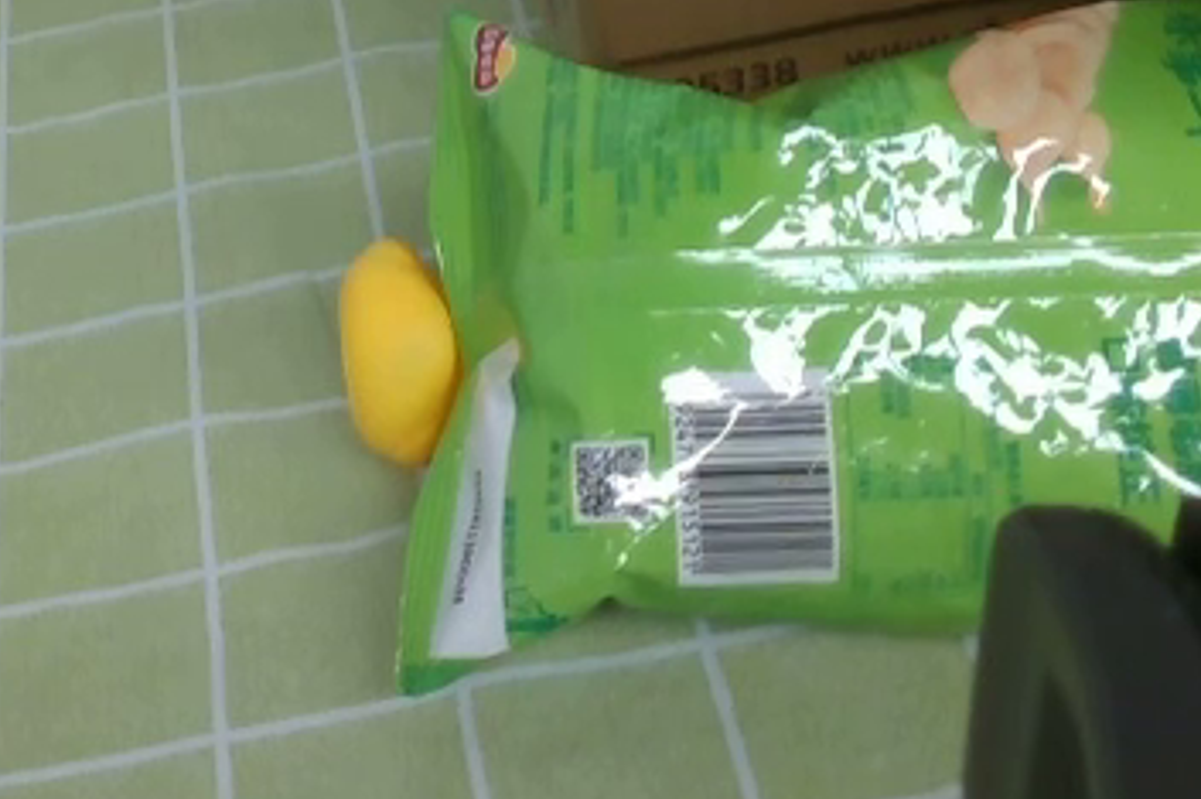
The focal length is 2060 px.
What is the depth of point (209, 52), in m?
0.581
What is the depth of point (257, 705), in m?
0.416
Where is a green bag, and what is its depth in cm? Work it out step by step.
Location: (823, 326)
Edge pixels: (884, 62), (916, 625)
Apparent size = sqrt((916 - 884)^2 + (625 - 62)^2) = 564 px
Actual size ≈ 10.6 cm
Distance from the camera = focal length * actual size / apparent size = 2060 * 10.6 / 564 = 38.7 cm
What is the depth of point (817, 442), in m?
0.370
